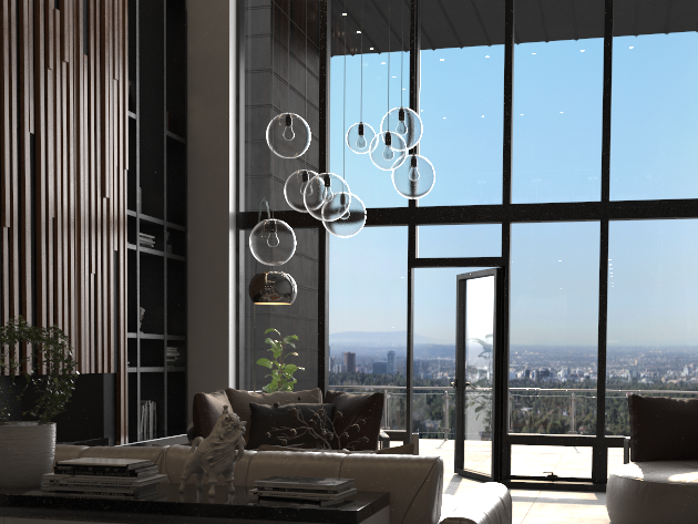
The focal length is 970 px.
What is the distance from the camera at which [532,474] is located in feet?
27.9

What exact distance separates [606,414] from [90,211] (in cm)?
465

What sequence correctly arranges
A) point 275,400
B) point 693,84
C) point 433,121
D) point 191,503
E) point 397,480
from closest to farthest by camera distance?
point 191,503, point 397,480, point 275,400, point 693,84, point 433,121

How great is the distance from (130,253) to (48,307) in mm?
1663

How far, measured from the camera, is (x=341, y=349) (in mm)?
9134

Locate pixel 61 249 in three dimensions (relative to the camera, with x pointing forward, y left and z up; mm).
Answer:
(7013, 2028, 73)

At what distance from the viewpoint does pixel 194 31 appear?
9.55 metres

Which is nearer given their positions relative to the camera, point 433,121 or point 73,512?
point 73,512

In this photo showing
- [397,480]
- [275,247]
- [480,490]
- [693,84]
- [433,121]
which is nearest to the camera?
[397,480]

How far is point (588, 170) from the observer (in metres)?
8.69

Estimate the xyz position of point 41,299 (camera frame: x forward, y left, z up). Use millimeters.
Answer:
(6686, 2083, -265)

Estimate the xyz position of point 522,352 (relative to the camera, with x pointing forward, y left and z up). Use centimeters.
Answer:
(867, -156, -82)

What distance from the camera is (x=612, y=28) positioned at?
865 cm

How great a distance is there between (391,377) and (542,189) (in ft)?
7.12

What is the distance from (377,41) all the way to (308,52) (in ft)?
2.19

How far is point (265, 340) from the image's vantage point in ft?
30.7

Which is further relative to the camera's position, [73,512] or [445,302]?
[445,302]

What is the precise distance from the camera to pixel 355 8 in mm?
9423

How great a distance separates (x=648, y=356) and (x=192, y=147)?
462 centimetres

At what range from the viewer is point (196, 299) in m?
9.30

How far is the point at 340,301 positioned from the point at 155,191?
195 centimetres

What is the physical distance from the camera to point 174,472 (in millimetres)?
3298

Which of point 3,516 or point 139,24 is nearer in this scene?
point 3,516
